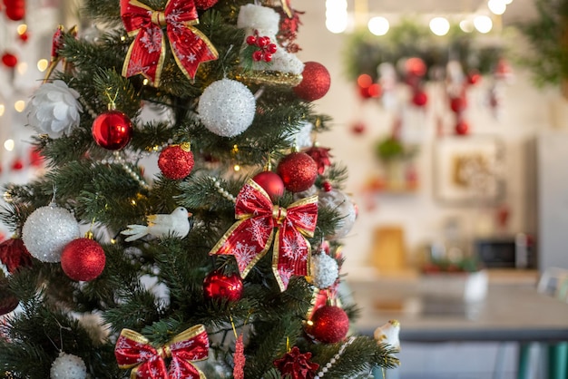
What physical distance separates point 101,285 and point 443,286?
1.73 meters

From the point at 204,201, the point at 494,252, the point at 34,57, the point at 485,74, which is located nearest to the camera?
the point at 204,201

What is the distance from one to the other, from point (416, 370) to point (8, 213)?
10.9 feet

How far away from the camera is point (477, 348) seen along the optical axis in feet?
12.8

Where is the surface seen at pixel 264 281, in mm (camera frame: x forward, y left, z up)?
(979, 31, -146)

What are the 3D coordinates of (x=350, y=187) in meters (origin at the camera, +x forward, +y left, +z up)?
(5.08, -0.55, 0.02)

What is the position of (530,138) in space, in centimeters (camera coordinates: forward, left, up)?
(499, -199, 41)

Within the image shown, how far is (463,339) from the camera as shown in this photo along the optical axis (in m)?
1.91

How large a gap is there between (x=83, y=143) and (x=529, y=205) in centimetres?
468

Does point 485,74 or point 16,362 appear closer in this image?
point 16,362

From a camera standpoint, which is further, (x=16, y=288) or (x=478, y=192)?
(x=478, y=192)

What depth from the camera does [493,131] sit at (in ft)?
16.6

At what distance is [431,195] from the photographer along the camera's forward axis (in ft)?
16.7

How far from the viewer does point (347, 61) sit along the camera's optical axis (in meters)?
4.22

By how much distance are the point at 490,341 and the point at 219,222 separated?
1.25 meters

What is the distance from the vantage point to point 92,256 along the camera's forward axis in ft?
2.72

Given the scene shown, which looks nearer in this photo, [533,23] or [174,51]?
[174,51]

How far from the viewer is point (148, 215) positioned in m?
0.91

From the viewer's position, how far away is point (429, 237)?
16.7 ft

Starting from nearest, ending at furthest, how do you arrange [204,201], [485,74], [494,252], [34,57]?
[204,201], [34,57], [485,74], [494,252]

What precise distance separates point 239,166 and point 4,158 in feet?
4.24

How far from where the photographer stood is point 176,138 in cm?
90

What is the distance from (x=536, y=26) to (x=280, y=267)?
13.6 ft
